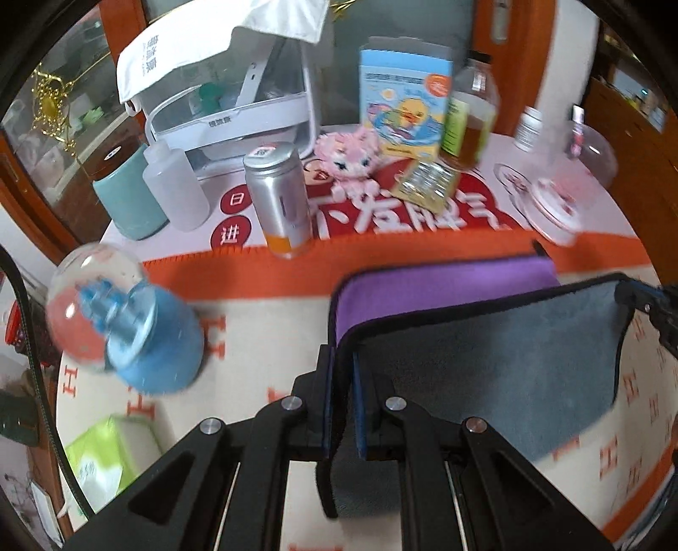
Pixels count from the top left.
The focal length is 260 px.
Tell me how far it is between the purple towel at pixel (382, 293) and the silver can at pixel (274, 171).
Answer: 14.6 centimeters
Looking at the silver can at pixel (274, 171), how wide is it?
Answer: 4.9 centimeters
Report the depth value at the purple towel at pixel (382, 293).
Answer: 24.4 centimeters
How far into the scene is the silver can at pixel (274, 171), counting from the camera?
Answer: 19.6 centimeters
